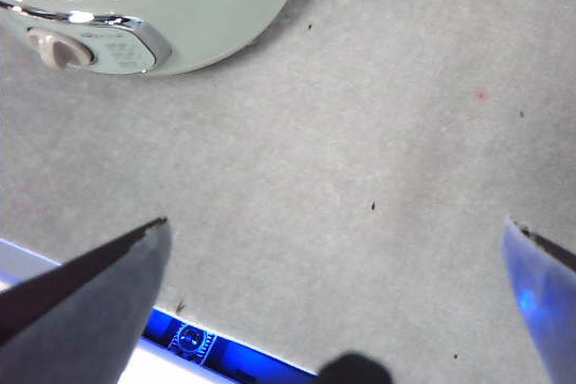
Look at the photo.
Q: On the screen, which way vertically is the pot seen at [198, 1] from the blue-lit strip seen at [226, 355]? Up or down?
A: up
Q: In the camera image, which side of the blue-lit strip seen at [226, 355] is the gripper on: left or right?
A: right
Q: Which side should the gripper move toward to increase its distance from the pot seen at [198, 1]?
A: right
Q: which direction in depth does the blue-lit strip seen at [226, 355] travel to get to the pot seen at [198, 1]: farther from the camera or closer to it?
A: farther
